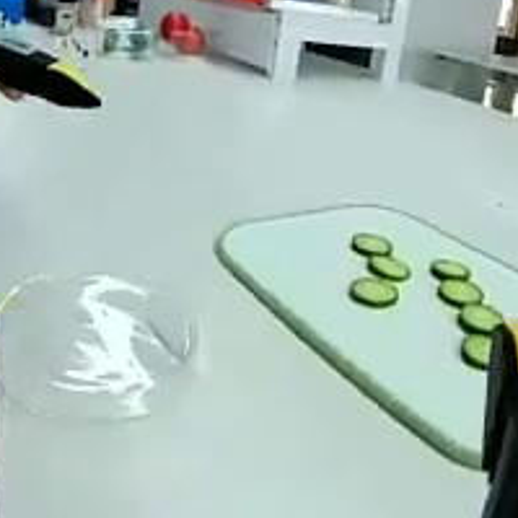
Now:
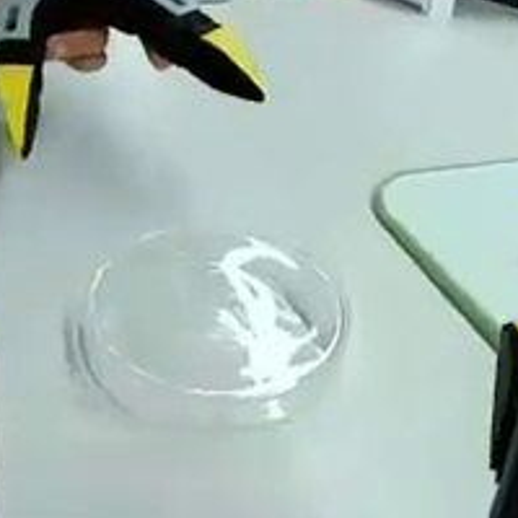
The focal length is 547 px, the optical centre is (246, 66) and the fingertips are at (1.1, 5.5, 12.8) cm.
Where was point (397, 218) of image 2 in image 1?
[236, 259]
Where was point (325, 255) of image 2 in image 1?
[175, 290]
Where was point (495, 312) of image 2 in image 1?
[325, 331]
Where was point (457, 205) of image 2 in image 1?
[288, 247]
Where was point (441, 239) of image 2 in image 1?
[274, 275]
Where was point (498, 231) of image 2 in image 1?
[324, 266]
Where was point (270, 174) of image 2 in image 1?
[125, 225]
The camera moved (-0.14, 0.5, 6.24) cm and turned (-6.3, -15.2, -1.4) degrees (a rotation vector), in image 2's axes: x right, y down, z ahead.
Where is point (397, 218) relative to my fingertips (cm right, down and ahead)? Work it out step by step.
Match in image 1: (236, 259)
Lens distortion: too large to triangulate
Estimated depth ≈ 29.8 cm
Right of the camera ≈ 8.7 cm
Down from the camera ≈ 8.8 cm
From the fingertips = (right, down, depth) - fingertips = (8.7, 8.8, 29.8) - (1.1, 5.5, 12.8) = (7.6, 3.3, 17.0) cm
Between the fingers? no
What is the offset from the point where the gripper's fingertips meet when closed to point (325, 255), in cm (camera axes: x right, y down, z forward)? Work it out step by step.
Match in image 1: (175, 290)
Lens distortion: too large to triangulate
Estimated depth ≈ 26.8 cm
Right of the camera ≈ 4.1 cm
Down from the camera ≈ 9.7 cm
From the fingertips = (right, down, depth) - fingertips = (4.1, 9.7, 26.8) - (1.1, 5.5, 12.8) = (3.0, 4.2, 14.0) cm
Between the fingers? no
